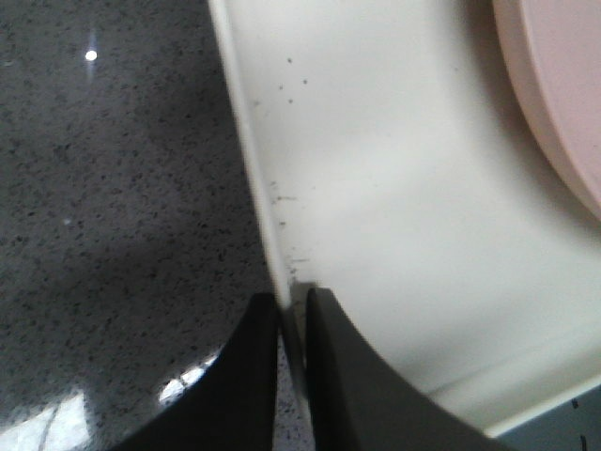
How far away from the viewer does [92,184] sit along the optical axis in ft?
0.722

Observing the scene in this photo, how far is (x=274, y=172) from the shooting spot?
0.124 m

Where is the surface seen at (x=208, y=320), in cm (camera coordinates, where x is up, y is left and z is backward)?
(-5.7, 4.0, -23.2)

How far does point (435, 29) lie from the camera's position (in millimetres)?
133

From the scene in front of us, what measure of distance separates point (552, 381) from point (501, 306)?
0.028 m

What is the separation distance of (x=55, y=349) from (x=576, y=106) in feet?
0.735

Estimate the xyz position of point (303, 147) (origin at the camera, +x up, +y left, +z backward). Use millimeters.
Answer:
(16, -4, -125)

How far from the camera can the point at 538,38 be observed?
0.136m

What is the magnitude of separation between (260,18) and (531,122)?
83 millimetres

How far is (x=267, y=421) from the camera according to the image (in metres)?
0.064

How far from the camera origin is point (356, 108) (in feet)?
0.422

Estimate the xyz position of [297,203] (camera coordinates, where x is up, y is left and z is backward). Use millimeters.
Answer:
(1, -2, -125)

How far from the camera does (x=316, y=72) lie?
4.93 inches

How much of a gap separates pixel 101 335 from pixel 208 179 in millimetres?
88

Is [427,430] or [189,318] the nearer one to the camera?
[427,430]

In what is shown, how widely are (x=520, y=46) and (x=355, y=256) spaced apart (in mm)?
73

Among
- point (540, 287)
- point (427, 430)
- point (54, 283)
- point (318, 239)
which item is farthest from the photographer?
point (54, 283)

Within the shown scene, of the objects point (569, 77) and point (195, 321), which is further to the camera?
point (195, 321)

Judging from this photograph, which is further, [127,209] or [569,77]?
[127,209]

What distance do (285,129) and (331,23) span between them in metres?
0.031

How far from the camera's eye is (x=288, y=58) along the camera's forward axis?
12.3cm

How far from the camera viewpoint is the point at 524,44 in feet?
0.414

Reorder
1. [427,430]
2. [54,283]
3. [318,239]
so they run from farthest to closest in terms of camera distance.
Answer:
[54,283], [318,239], [427,430]
